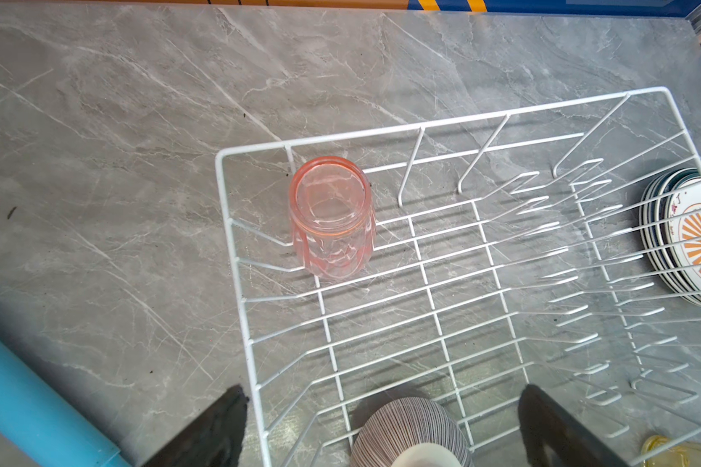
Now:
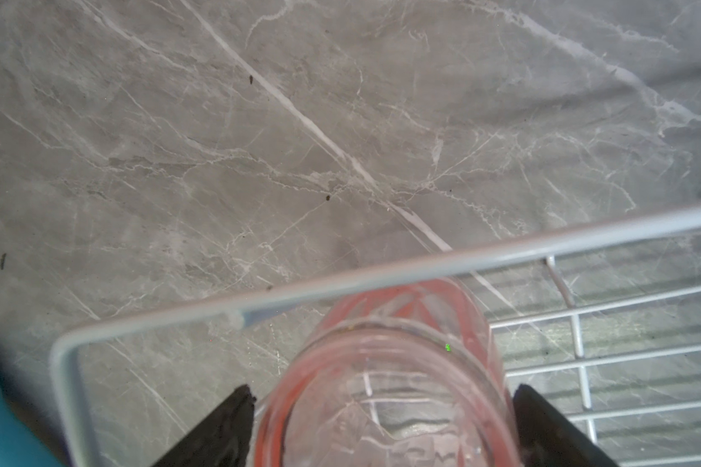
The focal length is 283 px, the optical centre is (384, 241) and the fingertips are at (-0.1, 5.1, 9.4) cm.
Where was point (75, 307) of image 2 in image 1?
[79, 245]
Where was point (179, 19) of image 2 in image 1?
[201, 82]
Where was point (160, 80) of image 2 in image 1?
[184, 109]
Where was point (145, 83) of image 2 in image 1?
[172, 109]
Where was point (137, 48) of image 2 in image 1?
[170, 92]
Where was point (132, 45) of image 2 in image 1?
[167, 90]
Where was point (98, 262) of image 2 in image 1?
[111, 212]
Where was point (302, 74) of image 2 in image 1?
[274, 116]
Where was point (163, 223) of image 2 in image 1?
[173, 186]
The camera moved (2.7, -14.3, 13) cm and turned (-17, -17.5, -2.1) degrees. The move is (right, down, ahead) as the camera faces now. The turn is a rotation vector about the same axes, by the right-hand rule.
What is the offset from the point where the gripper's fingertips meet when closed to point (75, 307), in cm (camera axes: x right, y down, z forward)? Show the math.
In image 1: (79, 245)
Lens distortion: small
Corrected for the turn = (79, 245) rotated by (17, 17.5, 2.1) degrees = (217, 159)
Disparity in y = 159 - 307 = -148 px
Pixels from centre = 159 - 241 = -82 px
Depth = (focal length × move down - pixels from centre × move ahead) / disparity = (283 × (-14.3) - (-82) × 13) / (-148) = (-4046.9 - (-1066)) / (-148) = -2980.9 / (-148) = 20.1 cm
Right of the camera ≈ -22.0 cm
Down from the camera ≈ 4.4 cm
From the fingertips = (right, down, depth) - fingertips = (-22.0, 4.4, 20.1) - (-0.1, 5.1, 9.4) = (-21.9, -0.7, 10.7) cm
Between the fingers? no
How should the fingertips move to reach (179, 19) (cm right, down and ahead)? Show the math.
In image 1: (201, 82)
Lens distortion: small
Corrected for the turn = (201, 82) rotated by (17, 17.5, 2.1) degrees = (287, -23)
Disparity in x = 287 - 179 = 108 px
Pixels from centre = 287 - 384 = -97 px
Depth = (focal length × move right - pixels from centre × move ahead) / disparity = (283 × 2.7 - (-97) × 13) / 108 = (764.1 - (-1261)) / 108 = 2025.1 / 108 = 18.8 cm
Right of the camera ≈ -13.7 cm
Down from the camera ≈ -13.9 cm
From the fingertips = (right, down, depth) - fingertips = (-13.7, -13.9, 18.8) - (-0.1, 5.1, 9.4) = (-13.6, -19.0, 9.4) cm
Between the fingers? no
